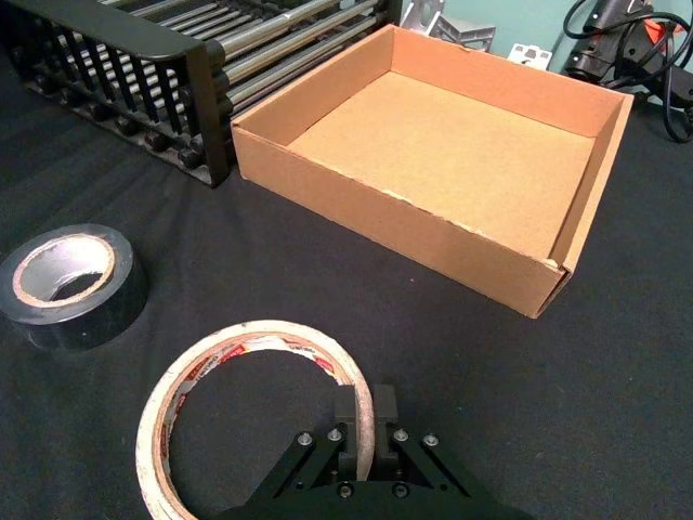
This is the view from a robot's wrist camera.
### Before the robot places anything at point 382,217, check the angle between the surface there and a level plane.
About 88°.

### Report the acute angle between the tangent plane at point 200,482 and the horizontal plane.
About 0°.

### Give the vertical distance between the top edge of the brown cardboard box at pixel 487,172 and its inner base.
About 37 mm.

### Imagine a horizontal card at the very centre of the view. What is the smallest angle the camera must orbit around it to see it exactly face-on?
About 41°.

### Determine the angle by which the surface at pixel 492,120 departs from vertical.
About 90°.

